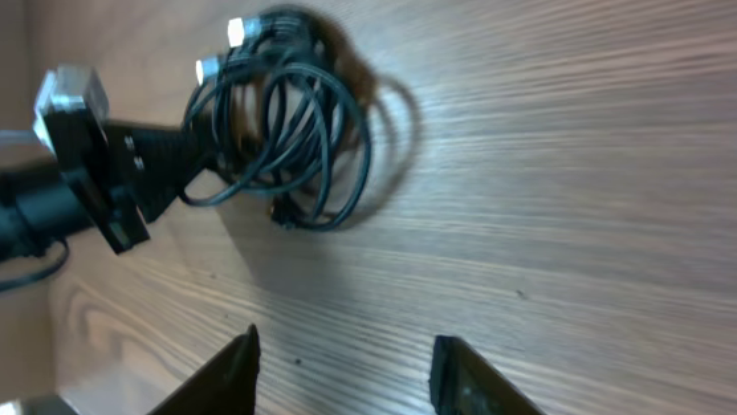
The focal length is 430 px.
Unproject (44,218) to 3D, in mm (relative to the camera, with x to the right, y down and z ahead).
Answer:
(-202, 7, 257)

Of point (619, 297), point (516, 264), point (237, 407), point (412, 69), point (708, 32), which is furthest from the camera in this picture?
point (412, 69)

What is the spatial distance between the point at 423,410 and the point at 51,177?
0.268 meters

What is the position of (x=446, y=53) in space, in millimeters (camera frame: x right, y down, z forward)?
(41, -81, 225)

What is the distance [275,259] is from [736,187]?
271mm

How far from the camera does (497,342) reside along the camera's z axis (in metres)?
0.223

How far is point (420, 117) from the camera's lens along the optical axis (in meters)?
0.239

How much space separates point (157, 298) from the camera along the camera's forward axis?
46.6 centimetres

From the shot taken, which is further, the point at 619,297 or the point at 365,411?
the point at 365,411

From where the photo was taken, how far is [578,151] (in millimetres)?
191

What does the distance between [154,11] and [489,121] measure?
14.83 inches

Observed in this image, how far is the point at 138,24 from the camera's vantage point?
444 mm

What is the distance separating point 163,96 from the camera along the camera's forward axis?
0.420 m

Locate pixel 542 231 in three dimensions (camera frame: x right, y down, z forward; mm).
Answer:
(81, 11, 204)

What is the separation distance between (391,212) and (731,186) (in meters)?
0.153

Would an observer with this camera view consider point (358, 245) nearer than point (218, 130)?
Yes

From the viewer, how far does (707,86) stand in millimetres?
162

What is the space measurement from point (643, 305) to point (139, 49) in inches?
19.42

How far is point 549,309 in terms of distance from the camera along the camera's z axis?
205mm

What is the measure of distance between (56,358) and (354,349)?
742 millimetres

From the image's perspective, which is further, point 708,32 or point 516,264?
point 516,264

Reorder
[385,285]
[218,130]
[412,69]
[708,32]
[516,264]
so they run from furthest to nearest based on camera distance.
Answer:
[218,130]
[385,285]
[412,69]
[516,264]
[708,32]

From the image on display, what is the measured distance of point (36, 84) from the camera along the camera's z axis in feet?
2.285
